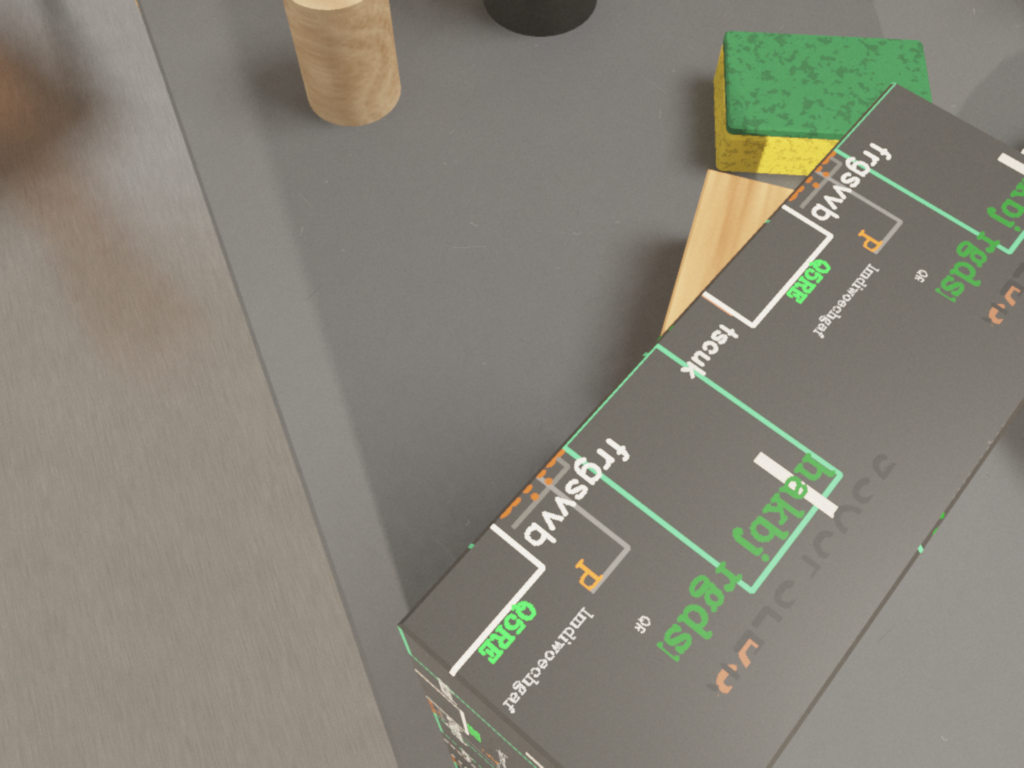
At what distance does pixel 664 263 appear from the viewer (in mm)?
444

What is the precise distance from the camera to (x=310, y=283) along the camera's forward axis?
439 mm

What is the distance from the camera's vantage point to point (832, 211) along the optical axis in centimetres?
20.1

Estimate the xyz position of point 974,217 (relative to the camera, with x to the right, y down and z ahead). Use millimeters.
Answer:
(92, -33, 200)

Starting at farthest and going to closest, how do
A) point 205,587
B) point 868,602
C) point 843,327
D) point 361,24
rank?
point 205,587 > point 361,24 > point 843,327 > point 868,602

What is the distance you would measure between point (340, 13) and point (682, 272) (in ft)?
0.597

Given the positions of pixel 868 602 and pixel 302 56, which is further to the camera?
pixel 302 56

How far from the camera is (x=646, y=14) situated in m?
0.515

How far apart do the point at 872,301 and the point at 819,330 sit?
0.50 inches

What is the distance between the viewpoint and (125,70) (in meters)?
1.527

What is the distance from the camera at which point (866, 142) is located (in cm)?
20.9

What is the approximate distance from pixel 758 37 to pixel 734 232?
0.128m

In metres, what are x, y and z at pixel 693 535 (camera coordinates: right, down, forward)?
(0.031, 0.026, 0.169)

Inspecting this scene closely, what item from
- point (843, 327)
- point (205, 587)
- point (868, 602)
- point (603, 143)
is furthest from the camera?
point (205, 587)

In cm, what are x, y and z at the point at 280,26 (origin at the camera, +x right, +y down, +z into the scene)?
(-11.8, -18.3, 51.2)

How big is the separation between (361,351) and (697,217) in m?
0.149

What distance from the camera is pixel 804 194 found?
0.665ft

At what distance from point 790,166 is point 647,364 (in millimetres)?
309

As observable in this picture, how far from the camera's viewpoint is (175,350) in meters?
1.299

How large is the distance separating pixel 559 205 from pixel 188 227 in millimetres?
1053

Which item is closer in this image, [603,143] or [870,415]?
[870,415]

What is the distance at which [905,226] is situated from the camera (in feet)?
0.652
